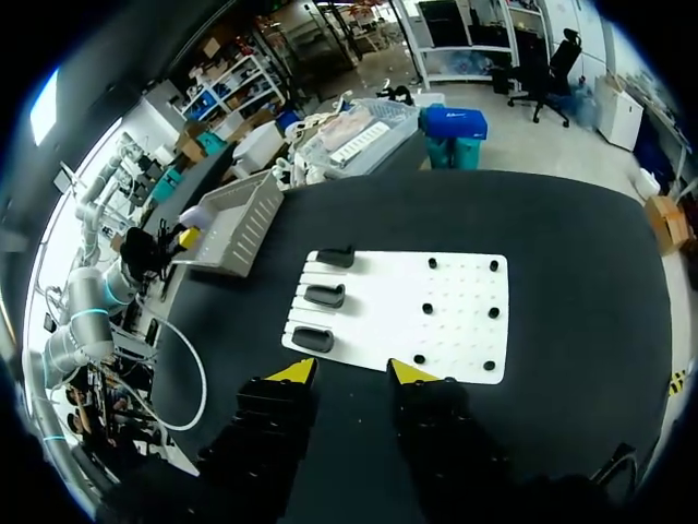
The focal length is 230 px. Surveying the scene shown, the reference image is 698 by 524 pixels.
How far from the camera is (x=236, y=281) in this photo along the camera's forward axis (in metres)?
0.445

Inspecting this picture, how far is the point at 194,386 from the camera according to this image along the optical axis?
367 mm

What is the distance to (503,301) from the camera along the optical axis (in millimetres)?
229

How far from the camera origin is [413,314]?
0.267m

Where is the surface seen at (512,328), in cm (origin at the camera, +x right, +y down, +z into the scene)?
(18.5, 6.3, 21.7)

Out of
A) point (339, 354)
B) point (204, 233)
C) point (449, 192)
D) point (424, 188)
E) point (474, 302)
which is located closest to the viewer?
point (474, 302)

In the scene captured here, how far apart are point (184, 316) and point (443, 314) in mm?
604

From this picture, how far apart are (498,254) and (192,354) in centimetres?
61.7

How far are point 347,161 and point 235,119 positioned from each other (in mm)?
2603

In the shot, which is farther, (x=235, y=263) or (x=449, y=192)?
(x=235, y=263)

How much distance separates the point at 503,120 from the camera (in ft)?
4.539

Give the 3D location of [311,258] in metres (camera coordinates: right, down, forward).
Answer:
(-0.069, -0.026, 0.371)

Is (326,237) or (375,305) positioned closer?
(375,305)

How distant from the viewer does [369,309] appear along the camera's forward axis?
0.964 feet

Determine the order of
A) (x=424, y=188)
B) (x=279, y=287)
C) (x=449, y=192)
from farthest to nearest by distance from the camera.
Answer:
1. (x=279, y=287)
2. (x=424, y=188)
3. (x=449, y=192)

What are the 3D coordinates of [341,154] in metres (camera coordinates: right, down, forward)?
(-0.039, -0.400, 0.696)

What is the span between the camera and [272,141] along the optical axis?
4.839 ft

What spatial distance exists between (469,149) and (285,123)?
2.668 metres

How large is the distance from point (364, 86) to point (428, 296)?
378.7 centimetres

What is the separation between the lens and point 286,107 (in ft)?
8.495

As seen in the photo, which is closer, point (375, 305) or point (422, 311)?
point (422, 311)

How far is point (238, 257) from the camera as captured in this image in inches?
15.96

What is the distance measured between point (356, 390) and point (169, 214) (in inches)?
61.02
